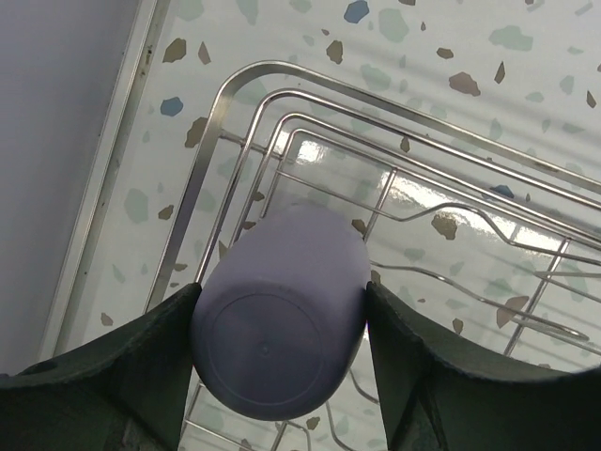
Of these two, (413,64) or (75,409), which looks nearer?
(75,409)

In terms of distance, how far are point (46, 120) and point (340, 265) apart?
0.219m

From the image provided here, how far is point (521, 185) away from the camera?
23.2 centimetres

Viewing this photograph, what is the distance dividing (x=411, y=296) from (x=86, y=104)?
0.263 m

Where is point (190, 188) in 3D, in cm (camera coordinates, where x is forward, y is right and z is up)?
(24.6, -7.8, 2.7)

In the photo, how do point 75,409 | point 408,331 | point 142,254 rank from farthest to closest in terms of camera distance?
point 142,254 → point 408,331 → point 75,409

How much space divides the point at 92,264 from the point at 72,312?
0.041 meters

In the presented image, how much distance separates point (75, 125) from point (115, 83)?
4.1 centimetres

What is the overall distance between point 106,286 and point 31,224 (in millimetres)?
66

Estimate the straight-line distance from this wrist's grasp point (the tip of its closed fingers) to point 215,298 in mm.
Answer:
41

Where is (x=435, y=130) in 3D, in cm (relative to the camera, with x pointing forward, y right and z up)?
(23.0, 8.1, 6.2)

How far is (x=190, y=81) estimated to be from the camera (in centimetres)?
23.6

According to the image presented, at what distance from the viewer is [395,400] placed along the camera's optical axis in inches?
3.93

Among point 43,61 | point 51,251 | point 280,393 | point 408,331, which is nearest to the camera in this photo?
point 408,331

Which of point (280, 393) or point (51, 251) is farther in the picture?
point (51, 251)

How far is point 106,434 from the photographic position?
71 millimetres

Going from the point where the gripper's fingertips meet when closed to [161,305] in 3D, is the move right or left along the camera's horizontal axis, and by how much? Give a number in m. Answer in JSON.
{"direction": "left", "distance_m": 0.038}

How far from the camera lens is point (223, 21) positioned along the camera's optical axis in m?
0.229

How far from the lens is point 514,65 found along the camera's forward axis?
0.221m

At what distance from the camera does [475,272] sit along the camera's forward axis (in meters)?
0.242

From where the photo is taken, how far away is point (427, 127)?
0.230 m

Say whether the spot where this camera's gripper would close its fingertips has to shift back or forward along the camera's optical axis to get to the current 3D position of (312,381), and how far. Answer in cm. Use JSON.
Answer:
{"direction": "back", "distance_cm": 3.5}

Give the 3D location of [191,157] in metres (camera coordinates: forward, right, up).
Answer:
(0.243, -0.077, 0.047)

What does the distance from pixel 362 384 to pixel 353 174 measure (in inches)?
5.85

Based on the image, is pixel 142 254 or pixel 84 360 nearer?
pixel 84 360

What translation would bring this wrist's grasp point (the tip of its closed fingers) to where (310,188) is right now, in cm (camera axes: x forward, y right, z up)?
(9.4, 1.1, 5.1)

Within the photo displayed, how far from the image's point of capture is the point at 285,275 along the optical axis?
112 millimetres
